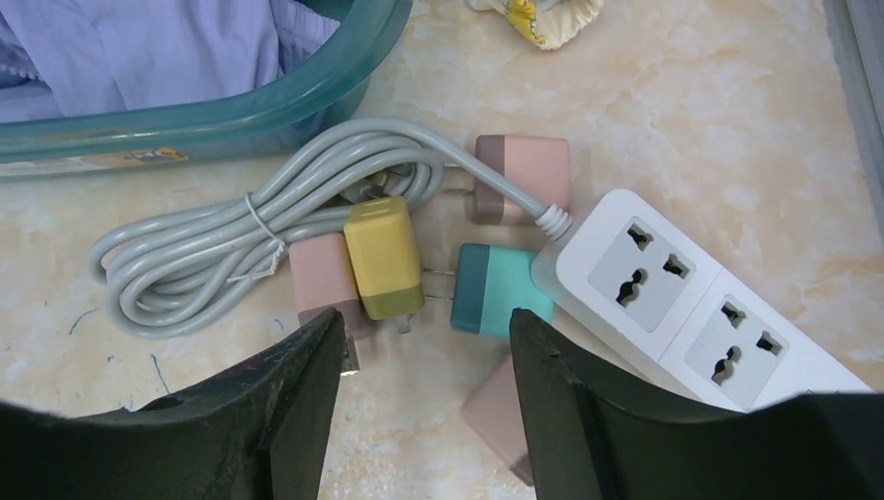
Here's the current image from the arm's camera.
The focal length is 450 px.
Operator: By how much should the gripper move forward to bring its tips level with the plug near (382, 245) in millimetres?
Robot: 42 mm.
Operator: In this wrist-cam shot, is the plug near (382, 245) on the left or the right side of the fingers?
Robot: Left.
